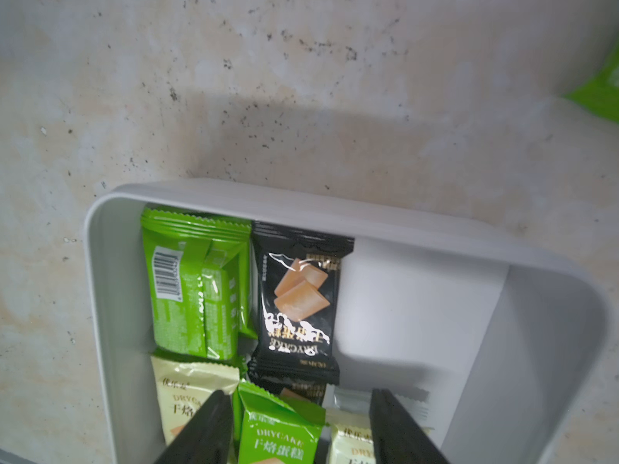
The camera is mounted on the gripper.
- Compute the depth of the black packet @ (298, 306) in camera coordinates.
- 13.6 cm
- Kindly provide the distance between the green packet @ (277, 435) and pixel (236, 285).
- 8.0 cm
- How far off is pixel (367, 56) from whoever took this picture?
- 12.0 cm
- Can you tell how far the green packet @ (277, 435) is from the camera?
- 13.7 cm
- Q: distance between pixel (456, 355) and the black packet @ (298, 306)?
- 9.1 cm
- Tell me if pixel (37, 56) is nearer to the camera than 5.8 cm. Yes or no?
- No
